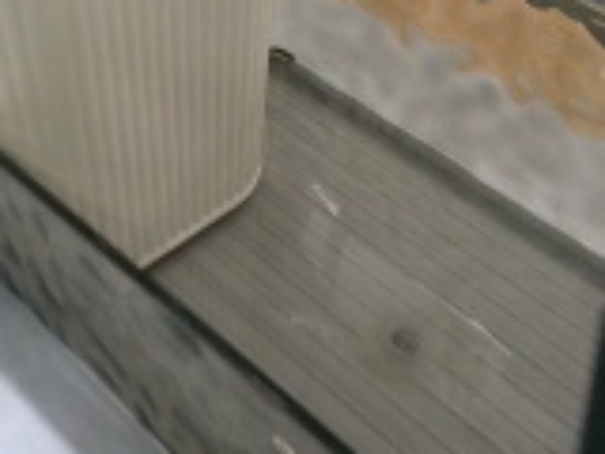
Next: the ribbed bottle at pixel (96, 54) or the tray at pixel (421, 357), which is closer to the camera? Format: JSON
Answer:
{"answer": "ribbed bottle"}
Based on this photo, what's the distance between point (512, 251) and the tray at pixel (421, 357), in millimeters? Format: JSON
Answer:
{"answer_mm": 53}
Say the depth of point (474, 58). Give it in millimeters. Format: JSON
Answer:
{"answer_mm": 278}
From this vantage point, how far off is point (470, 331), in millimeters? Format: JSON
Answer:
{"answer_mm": 260}
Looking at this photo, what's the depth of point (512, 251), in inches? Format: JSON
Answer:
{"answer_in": 11.1}
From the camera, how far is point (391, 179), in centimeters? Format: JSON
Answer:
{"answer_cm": 29.9}
